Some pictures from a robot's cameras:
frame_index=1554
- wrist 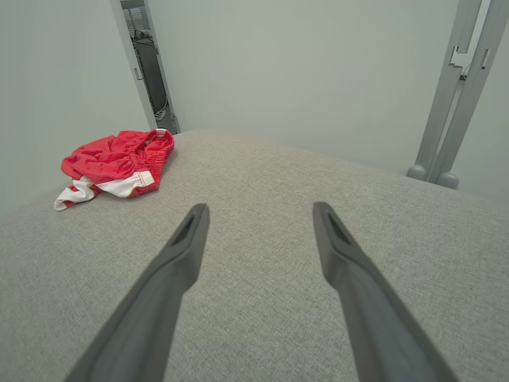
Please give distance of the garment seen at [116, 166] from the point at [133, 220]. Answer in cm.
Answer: 10.2 centimetres
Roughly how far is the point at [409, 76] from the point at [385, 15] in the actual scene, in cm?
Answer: 13.8 centimetres
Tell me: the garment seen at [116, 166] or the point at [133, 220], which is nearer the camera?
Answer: the point at [133, 220]
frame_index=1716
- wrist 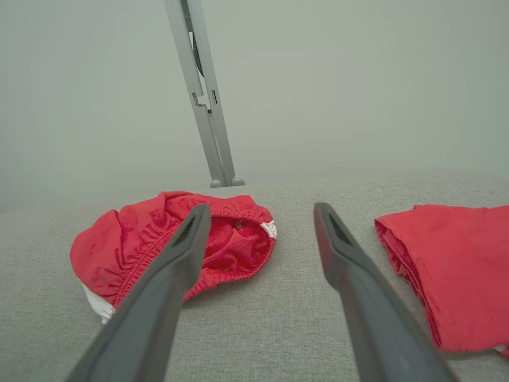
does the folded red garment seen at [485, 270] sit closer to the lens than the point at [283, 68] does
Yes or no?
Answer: yes
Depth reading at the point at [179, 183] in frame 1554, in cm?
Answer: 39.8 centimetres
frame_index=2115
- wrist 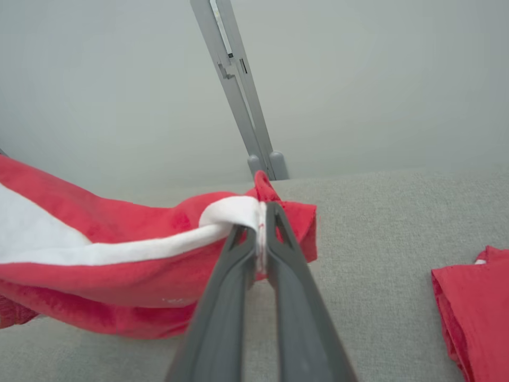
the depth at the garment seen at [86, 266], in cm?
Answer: 12.1 centimetres
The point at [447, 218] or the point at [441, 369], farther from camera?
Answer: the point at [447, 218]
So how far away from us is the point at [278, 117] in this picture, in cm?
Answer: 68.1 centimetres
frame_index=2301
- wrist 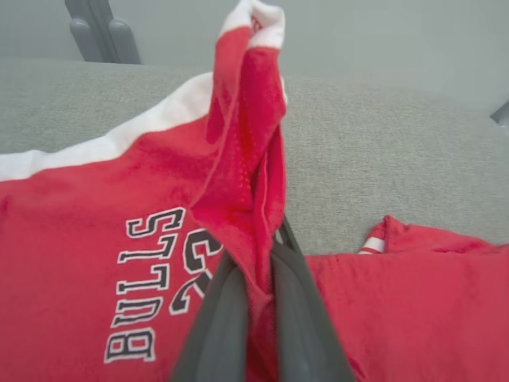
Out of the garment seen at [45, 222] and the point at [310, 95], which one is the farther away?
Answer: the point at [310, 95]
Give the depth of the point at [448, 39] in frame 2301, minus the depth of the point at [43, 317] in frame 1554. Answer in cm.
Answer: 27.3 centimetres
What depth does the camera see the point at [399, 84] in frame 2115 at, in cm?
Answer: 57.0 centimetres
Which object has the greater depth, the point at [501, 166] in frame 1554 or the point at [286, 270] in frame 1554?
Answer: the point at [501, 166] in frame 1554
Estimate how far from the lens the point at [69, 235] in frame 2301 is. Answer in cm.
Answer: 13.3 centimetres
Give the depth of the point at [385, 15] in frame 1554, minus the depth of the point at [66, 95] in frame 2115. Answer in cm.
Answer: -21.7 centimetres
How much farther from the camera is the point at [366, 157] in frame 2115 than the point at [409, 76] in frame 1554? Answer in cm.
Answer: 14.9 centimetres
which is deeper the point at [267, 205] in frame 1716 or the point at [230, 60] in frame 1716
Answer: the point at [230, 60] in frame 1716
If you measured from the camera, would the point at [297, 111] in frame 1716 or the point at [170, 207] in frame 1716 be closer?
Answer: the point at [170, 207] in frame 1716
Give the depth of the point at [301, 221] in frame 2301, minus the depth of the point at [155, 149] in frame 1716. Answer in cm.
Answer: -61.5 centimetres
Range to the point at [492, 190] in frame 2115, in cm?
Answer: 33.0 centimetres
